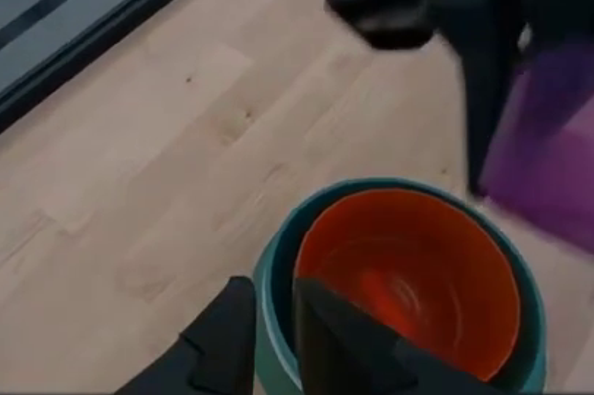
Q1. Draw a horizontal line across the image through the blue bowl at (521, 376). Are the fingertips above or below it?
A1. above

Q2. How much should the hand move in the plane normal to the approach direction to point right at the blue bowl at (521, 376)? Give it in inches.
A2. 5.3 inches right; 4.0 inches down

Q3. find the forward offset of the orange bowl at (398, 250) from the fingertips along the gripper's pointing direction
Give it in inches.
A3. 7.0 inches

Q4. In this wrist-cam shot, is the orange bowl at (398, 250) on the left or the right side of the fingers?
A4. right

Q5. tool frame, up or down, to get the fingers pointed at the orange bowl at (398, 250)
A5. down

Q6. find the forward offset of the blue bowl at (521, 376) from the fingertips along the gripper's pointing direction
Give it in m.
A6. 0.101 metres

